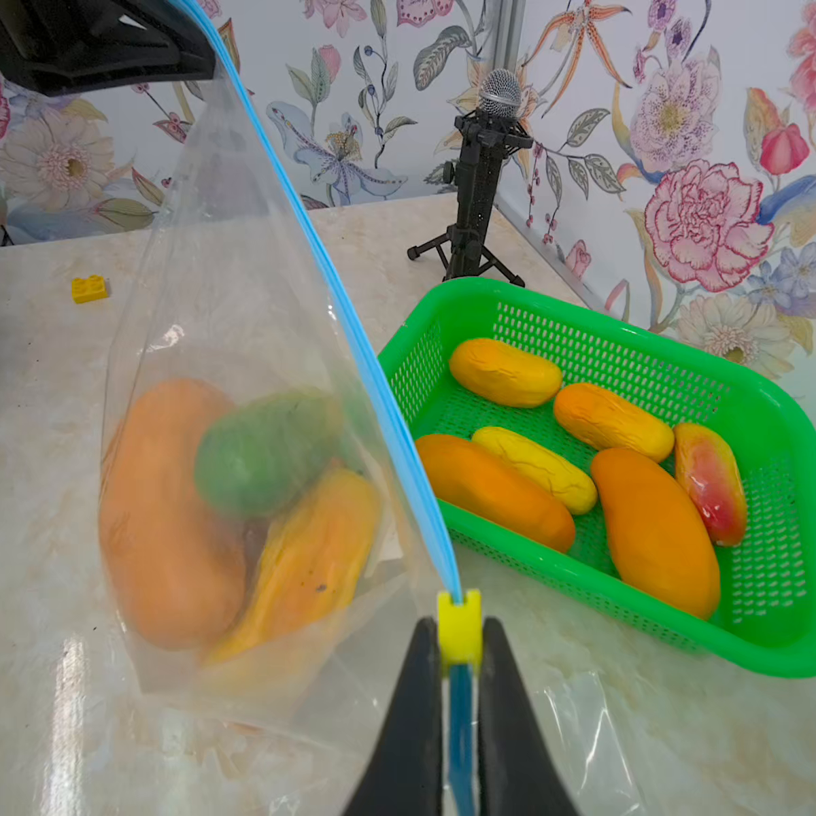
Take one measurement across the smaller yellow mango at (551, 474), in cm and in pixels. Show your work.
True span ≈ 11.4 cm
Endpoints: (487, 427), (594, 505)
Apparent span = √((594 - 487)² + (505 - 427)²) = 132 px
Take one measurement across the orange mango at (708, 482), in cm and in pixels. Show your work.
True span ≈ 10.8 cm
Endpoints: (694, 424), (725, 545)
Apparent span = √((725 - 694)² + (545 - 424)²) = 125 px
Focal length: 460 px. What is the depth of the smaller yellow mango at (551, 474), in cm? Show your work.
Depth = focal length × true span / apparent span = 460 × 11.4 / 132 = 39.7 cm
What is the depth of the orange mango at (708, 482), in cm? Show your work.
Depth = focal length × true span / apparent span = 460 × 10.8 / 125 = 39.7 cm
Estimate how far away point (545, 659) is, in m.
0.348
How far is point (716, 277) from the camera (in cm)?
50.2
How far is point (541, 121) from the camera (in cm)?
70.8
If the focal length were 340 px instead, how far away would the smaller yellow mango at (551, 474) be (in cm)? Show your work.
Depth = focal length × true span / apparent span = 340 × 11.4 / 132 = 29.4 cm
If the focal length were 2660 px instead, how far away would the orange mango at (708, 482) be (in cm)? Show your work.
Depth = focal length × true span / apparent span = 2660 × 10.8 / 125 = 229.8 cm
